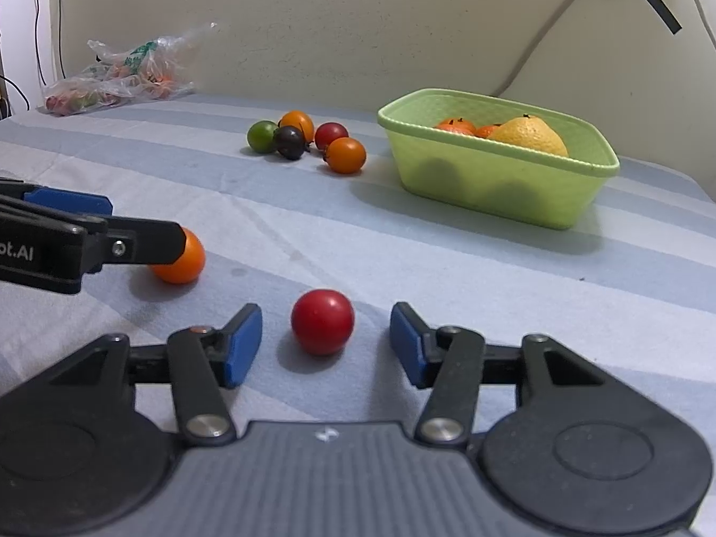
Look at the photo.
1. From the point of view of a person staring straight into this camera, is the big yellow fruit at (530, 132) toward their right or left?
left
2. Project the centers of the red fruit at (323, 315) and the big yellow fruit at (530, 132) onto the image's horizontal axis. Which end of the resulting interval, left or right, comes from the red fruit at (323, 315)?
left
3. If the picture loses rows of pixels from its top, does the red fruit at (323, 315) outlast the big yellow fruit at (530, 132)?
yes
